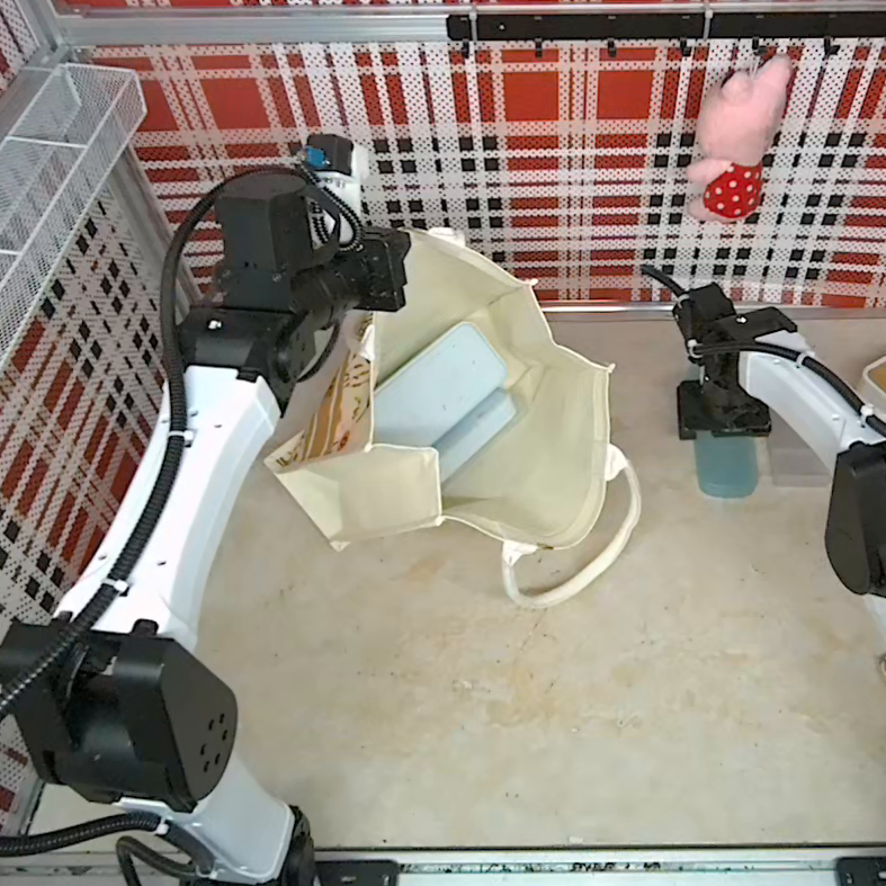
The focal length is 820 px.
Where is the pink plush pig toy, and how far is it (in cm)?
(726, 179), 99.7 cm
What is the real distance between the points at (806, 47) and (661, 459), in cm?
53.3
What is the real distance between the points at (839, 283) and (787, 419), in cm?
59.3
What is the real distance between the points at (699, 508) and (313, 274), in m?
0.587
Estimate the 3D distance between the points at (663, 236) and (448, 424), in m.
0.456
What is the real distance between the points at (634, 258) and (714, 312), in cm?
36.4
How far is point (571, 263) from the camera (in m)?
1.246
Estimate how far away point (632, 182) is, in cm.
112.5
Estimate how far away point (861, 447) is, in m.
0.663
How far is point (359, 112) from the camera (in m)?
1.026
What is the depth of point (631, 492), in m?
0.881
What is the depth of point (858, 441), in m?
0.664
